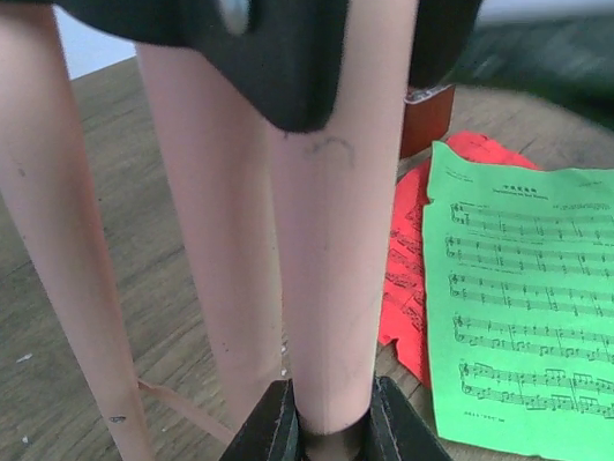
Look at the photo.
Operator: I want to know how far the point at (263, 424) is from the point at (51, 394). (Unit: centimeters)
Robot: 30.9cm
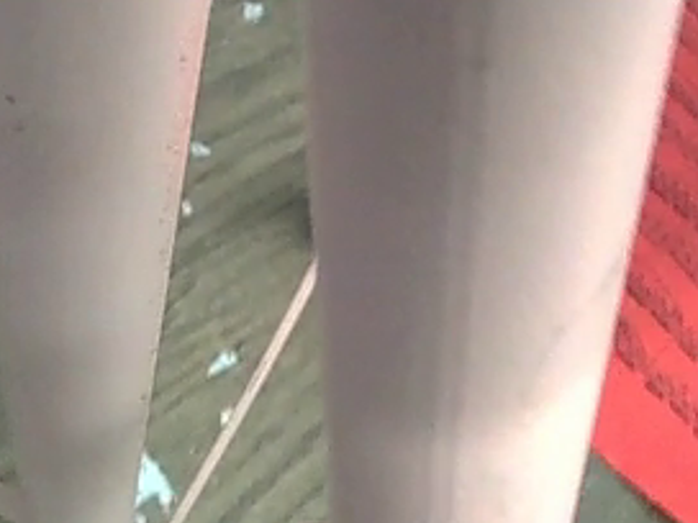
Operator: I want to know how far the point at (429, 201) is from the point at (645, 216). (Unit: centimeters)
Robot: 35.0cm
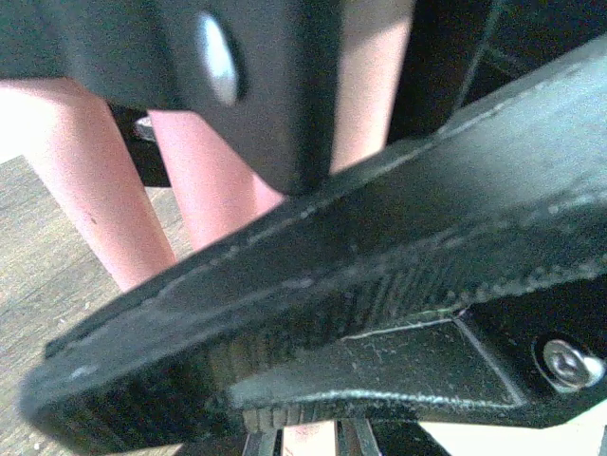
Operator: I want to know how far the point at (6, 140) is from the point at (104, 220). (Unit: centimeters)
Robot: 55.1cm
